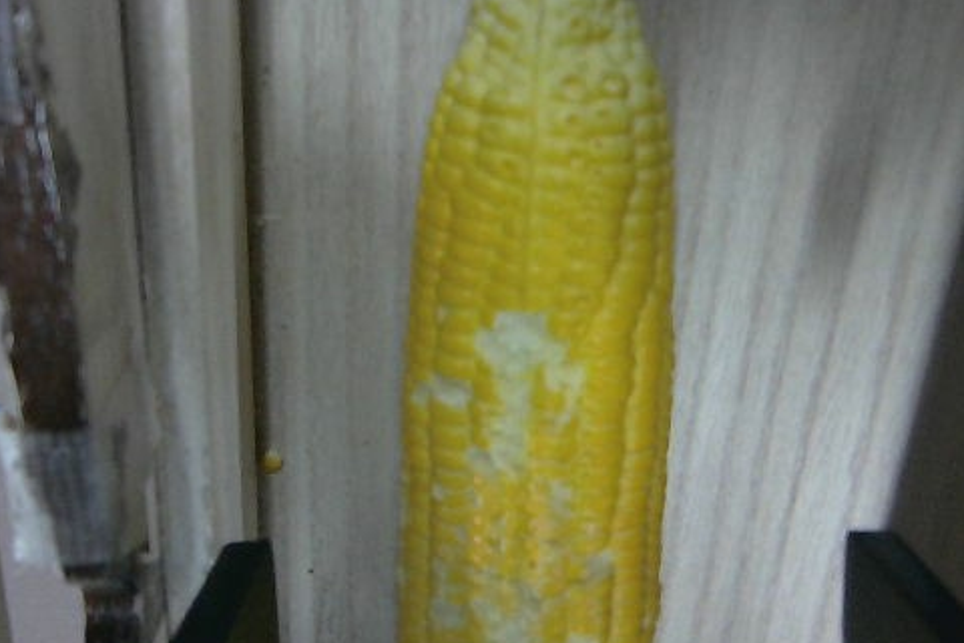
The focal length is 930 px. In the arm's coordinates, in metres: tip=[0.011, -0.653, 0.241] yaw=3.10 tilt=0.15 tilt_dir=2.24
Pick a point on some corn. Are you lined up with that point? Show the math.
Corn: at (539, 330)
Going straight down, the gripper lands at: (551, 556)
Gap right in the picture ~ -0.002 m
Gap up in the picture ~ 0.040 m
Picture right, in the arm's axes = (cos(yaw), sin(yaw)) = (cos(3.10), sin(3.10)) = (-0.999, 0.042)
Picture up, in the arm's axes = (-sin(yaw), cos(yaw)) = (-0.042, -0.999)
Move = gap right * picture right + gap up * picture up = -0.002 * (-0.999, 0.042) + 0.040 * (-0.042, -0.999) = (0.000, -0.040) m
Goal = tip + move = (0.011, -0.653) + (0.000, -0.040) = (0.011, -0.693) m
Distance to move = sqrt(0.000**2 + (-0.040)**2) = 0.040 m
Lined up (within 0.02 m)? 0.040 >= 0.02, so no
